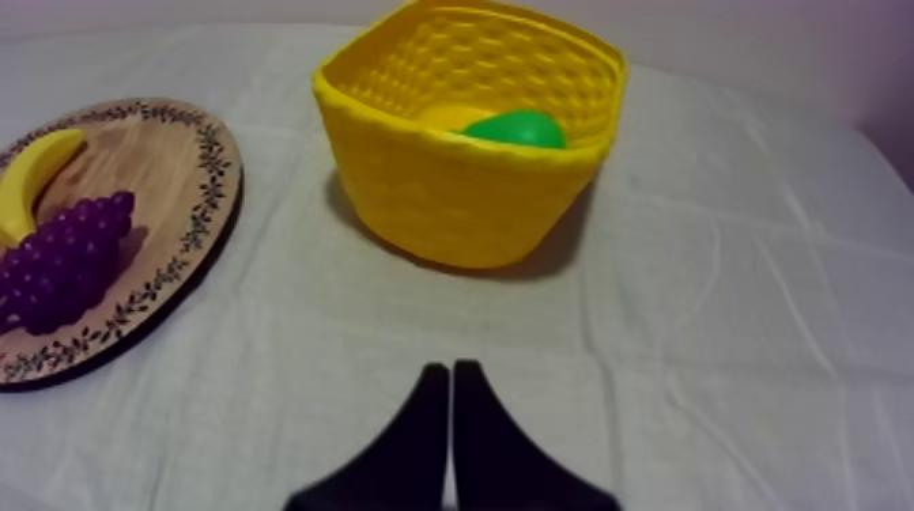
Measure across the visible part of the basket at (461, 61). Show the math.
True size ~ 16.2 cm
Edges: (315, 94), (599, 165)
Size in pixels = sqrt((599 - 315)**2 + (165 - 94)**2) = 293 px
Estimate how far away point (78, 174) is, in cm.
35.6
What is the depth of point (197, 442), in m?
0.238
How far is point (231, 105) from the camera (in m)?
0.446
